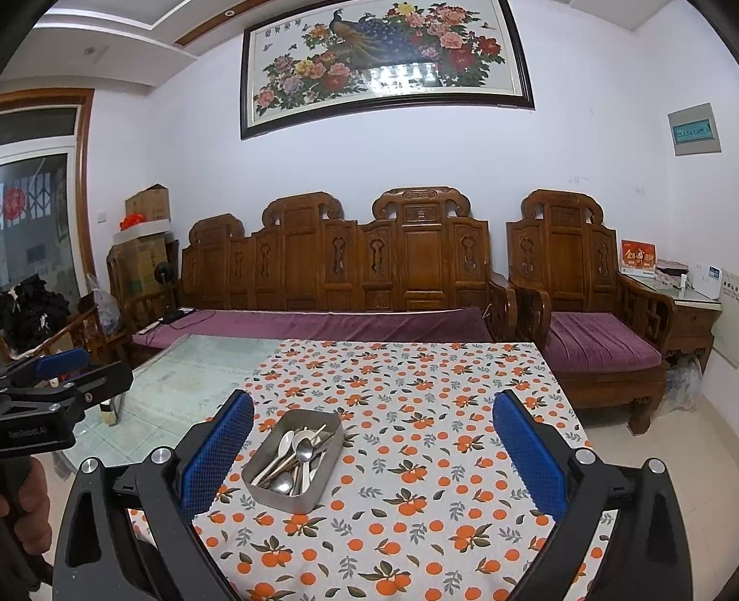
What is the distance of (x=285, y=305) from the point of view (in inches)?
67.93

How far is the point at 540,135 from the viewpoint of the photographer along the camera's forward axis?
4.096ft

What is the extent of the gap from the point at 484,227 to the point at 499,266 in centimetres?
23.4

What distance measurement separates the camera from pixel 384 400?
2.149 feet

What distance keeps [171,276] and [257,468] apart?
6.039 feet

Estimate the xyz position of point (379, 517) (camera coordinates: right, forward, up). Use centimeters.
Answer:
(1.5, 35.6, -32.5)

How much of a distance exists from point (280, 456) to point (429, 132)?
62.96 inches

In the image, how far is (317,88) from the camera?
4.717 ft

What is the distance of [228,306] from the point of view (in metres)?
1.837

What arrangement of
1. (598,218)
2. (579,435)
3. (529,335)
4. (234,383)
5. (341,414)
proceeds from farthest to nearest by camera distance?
(598,218) → (529,335) → (234,383) → (341,414) → (579,435)

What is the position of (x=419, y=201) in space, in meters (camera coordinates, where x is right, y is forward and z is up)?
(0.264, 1.497, 0.529)

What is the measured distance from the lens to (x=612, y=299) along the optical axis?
1230 mm

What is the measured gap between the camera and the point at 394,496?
39.5cm

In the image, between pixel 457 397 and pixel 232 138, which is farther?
pixel 232 138

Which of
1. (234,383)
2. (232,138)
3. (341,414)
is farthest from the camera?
(232,138)

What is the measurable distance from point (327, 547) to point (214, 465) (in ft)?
1.225

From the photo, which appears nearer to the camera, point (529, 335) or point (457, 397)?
point (457, 397)

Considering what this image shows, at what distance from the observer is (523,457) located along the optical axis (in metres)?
0.082

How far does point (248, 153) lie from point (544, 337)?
6.412ft

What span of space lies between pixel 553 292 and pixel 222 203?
2.155 m

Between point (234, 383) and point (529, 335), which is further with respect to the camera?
point (529, 335)

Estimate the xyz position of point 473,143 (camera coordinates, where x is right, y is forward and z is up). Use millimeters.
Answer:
(558, 1365, 852)

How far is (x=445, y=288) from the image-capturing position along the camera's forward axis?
4.922 feet
